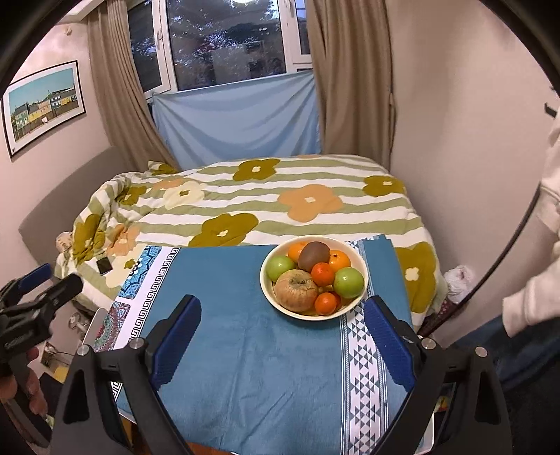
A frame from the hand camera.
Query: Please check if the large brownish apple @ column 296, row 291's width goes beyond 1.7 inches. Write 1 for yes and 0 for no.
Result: 1
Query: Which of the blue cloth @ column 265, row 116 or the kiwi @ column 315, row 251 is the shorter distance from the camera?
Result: Should be the kiwi.
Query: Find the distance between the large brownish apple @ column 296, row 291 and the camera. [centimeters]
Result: About 32.0 centimeters.
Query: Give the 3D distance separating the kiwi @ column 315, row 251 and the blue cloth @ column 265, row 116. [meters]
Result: Roughly 1.393 meters.
